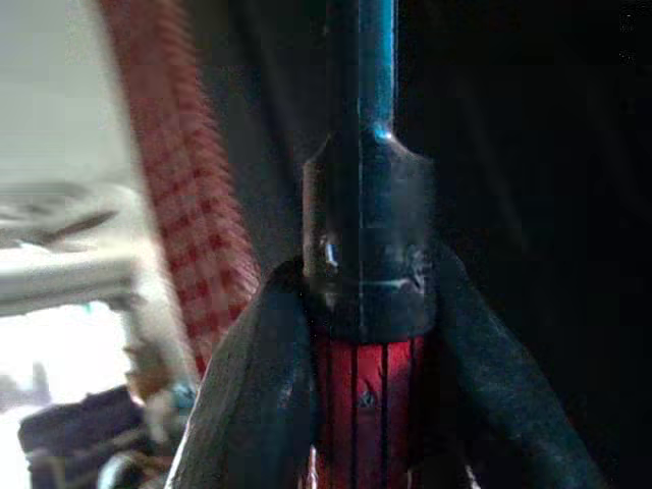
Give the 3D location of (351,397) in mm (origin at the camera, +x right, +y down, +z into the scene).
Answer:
(4, 25, 66)

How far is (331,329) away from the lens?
6.5 cm

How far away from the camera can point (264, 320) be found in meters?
0.064

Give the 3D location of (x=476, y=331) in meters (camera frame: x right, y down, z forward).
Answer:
(0.022, 0.013, 0.061)

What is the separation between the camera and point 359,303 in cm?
6.3

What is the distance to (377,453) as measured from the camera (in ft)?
0.216

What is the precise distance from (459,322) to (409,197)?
20mm

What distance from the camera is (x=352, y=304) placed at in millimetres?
63

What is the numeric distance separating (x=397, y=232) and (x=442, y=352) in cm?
1.9

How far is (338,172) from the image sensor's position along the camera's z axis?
0.063 meters

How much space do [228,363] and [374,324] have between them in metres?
0.022

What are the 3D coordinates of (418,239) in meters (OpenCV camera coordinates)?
(0.014, -0.001, 0.063)

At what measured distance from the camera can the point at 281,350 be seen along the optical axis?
0.061 metres

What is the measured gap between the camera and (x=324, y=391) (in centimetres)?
6.8

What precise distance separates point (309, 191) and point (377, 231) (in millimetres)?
14

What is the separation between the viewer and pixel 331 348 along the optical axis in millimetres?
66

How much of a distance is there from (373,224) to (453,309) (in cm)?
1.8

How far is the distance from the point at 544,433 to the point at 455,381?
0.040ft
